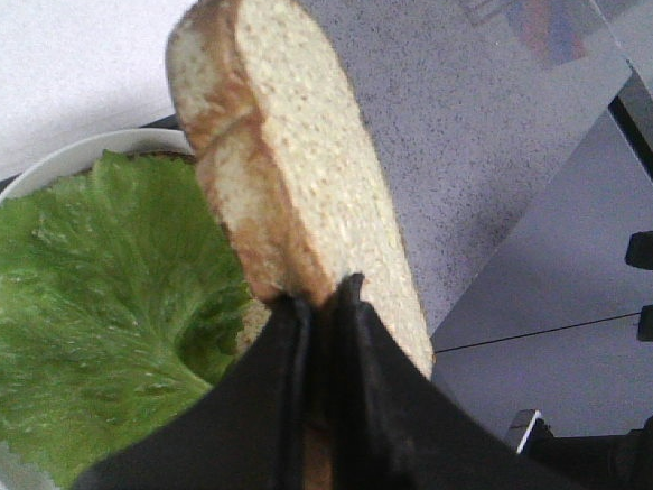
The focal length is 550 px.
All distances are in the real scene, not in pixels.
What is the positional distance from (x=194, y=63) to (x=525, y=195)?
0.451 m

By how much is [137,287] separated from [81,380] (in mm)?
39

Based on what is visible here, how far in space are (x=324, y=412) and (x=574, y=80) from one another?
26.62 inches

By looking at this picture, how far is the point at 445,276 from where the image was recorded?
0.400 metres

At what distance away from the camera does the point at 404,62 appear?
45.4cm

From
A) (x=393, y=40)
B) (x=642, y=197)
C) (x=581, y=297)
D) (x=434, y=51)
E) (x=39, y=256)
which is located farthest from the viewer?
(x=581, y=297)

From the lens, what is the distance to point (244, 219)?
0.108 m

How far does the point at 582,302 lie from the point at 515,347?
0.200 m

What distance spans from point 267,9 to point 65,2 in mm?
209

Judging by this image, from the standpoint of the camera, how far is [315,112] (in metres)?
0.126

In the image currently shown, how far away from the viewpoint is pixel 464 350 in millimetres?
1305

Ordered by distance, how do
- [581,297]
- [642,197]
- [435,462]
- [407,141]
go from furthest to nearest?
[581,297] > [642,197] > [407,141] > [435,462]

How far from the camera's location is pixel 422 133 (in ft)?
1.434

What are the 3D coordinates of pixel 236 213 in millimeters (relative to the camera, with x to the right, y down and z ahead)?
(-18, -6, 108)

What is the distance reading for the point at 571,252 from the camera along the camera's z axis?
40.58 inches

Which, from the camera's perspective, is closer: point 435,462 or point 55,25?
point 435,462

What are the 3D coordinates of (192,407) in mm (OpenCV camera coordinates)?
(-18, 22, 75)

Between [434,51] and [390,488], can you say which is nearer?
[390,488]

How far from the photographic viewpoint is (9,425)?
0.201m

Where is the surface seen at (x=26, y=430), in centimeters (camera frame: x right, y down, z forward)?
(-10.7, 6.6, 20.3)

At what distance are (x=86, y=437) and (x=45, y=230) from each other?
0.258 feet

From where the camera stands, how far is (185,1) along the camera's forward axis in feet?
1.050

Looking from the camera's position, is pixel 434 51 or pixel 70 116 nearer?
pixel 70 116
